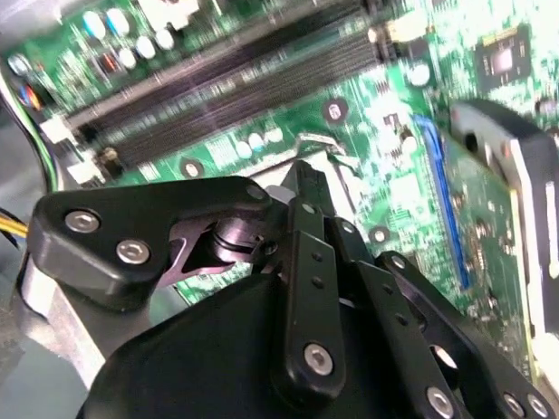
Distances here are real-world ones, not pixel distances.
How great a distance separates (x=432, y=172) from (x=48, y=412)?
0.193 meters

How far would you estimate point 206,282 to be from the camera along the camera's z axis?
0.727 ft

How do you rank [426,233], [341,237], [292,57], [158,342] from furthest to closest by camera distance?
[426,233] → [292,57] → [341,237] → [158,342]

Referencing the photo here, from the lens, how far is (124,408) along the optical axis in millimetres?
49

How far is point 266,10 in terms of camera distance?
0.142 m

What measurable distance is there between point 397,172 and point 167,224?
13.0cm

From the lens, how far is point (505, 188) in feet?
0.347

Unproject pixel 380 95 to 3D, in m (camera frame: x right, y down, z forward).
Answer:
(0.045, -0.051, 0.160)

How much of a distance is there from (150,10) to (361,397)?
0.435ft

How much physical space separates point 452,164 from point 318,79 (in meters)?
0.067

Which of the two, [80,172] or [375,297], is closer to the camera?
[375,297]

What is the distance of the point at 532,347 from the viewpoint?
0.465 ft

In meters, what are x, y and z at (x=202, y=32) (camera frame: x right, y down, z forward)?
(-0.032, -0.074, 0.147)

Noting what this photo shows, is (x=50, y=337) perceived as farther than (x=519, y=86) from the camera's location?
No

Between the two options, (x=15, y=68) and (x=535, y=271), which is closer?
(x=535, y=271)

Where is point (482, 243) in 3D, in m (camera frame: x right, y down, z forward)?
(0.082, 0.014, 0.145)

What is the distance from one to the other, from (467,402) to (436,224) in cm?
12.3

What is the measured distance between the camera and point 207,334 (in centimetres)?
6.6

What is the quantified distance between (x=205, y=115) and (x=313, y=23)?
2.37 inches

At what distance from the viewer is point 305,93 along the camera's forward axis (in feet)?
0.519

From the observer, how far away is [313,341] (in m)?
0.067

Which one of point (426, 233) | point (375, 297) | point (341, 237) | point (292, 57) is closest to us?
point (375, 297)

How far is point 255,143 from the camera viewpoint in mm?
172
